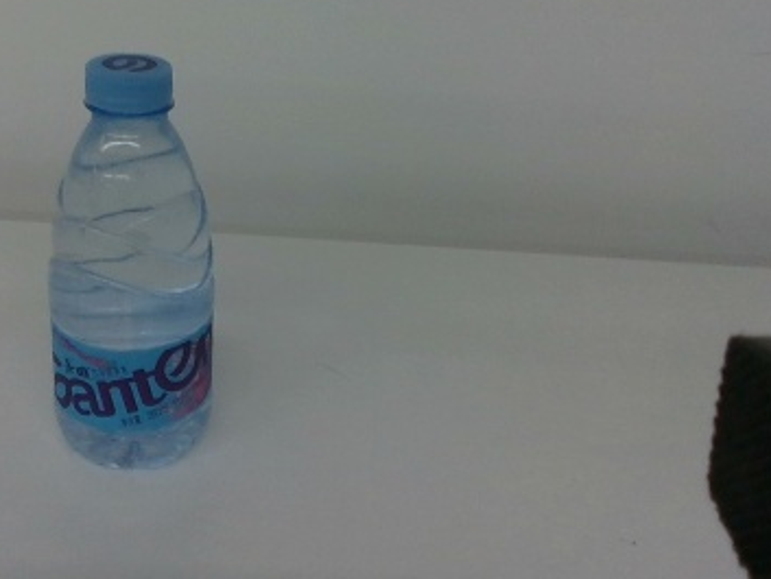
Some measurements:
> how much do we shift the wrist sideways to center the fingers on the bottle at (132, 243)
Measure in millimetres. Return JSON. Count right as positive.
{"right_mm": -67}
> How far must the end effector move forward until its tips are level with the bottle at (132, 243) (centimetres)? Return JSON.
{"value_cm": 23}
